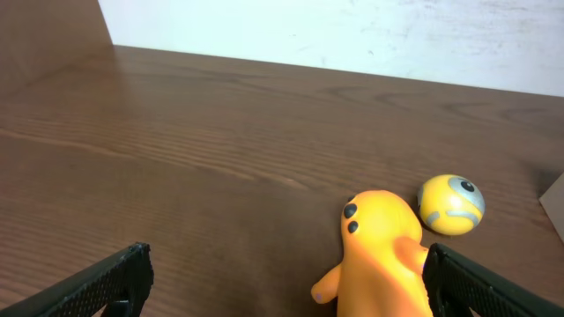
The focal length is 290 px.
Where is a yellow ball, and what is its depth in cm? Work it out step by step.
Pixel: (451, 202)
Opposite edges: (451, 174), (451, 234)
Apparent size = 234 - 174 = 60 px
Actual size: about 5.6 cm
Depth = focal length * actual size / apparent size = 290 * 5.6 / 60 = 27.1 cm
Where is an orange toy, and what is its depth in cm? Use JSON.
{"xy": [374, 281], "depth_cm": 18.8}
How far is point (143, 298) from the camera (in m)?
0.092
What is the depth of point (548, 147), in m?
0.405
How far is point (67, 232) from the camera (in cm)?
27.3
